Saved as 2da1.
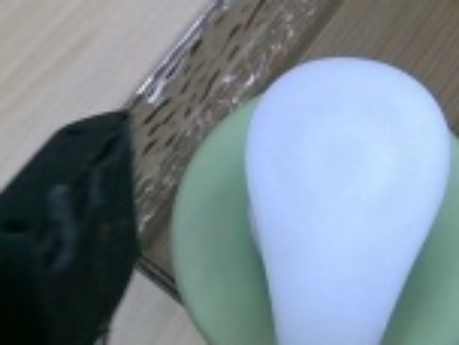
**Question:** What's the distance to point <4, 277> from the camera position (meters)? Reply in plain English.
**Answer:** About 0.071 metres.

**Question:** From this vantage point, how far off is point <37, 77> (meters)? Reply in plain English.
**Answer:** Looks like 0.385 metres.

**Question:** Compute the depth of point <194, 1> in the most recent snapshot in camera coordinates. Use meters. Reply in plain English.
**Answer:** Looks like 0.383 metres.

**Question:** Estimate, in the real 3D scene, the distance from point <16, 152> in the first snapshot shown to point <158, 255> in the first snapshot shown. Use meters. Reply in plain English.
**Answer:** roughly 0.101 metres

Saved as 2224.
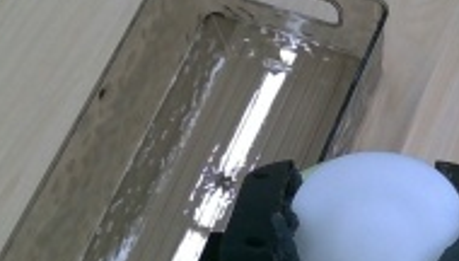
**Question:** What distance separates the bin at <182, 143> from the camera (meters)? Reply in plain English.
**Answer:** About 0.407 metres from the camera.

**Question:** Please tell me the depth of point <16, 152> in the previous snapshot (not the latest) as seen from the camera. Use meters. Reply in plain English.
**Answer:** It's 0.376 metres away.

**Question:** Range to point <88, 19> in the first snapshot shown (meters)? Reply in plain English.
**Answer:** Roughly 0.389 metres from the viewpoint.

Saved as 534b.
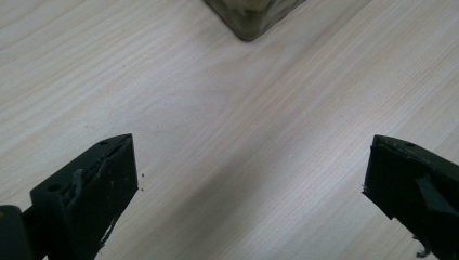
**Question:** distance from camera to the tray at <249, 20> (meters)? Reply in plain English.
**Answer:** About 0.153 metres.

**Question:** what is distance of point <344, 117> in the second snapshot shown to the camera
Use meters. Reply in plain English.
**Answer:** It's 0.306 metres away.

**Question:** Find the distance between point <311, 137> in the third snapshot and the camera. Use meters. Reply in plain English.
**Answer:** 0.165 metres, roughly.

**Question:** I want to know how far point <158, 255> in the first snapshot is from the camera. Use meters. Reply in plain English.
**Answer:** Looks like 0.351 metres.

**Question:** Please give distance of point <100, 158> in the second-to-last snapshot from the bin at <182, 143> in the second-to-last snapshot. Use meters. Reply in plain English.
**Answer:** I get 0.061 metres.

